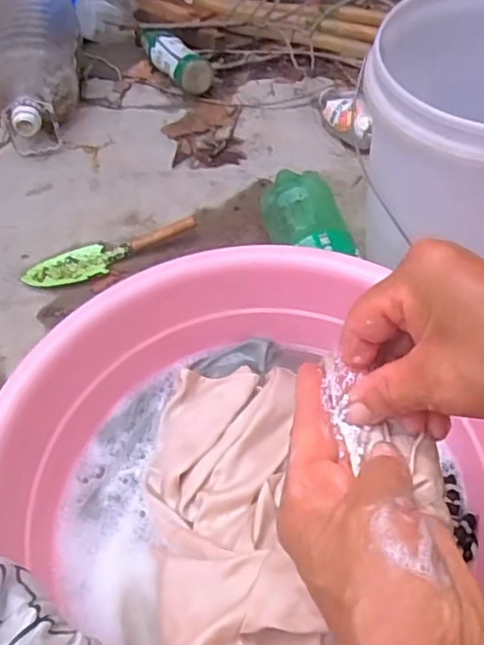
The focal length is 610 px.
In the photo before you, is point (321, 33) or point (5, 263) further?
point (321, 33)

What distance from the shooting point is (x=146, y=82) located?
3.776ft

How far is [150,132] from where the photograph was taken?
107.8 cm

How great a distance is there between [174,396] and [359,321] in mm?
413

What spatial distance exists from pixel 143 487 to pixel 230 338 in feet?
0.617

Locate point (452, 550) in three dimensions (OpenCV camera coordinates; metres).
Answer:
(0.091, 0.099, 0.269)

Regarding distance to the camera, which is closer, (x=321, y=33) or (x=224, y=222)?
(x=224, y=222)

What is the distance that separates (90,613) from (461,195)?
0.528 metres

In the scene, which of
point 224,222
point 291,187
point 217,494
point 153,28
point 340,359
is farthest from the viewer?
point 153,28

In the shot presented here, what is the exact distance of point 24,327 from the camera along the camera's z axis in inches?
33.45

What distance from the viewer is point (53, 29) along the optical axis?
107.6cm

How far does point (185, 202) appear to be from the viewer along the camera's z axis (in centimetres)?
96.9

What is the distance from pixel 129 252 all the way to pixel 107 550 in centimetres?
45.1

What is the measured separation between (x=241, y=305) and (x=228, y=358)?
0.071 meters

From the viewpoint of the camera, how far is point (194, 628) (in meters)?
0.512

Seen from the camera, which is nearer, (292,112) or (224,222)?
(224,222)

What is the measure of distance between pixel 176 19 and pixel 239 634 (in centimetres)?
110.8

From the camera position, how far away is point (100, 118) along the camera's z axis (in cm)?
110.8

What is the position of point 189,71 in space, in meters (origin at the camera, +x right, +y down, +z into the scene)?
(-0.093, -0.445, 1.079)

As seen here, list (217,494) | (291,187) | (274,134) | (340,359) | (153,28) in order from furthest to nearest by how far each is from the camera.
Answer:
1. (153,28)
2. (274,134)
3. (291,187)
4. (217,494)
5. (340,359)

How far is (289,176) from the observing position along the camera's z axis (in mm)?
872

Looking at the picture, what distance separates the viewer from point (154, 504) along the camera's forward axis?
2.003 ft

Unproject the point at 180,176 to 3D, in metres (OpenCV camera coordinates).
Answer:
(-0.101, -0.240, 1.006)
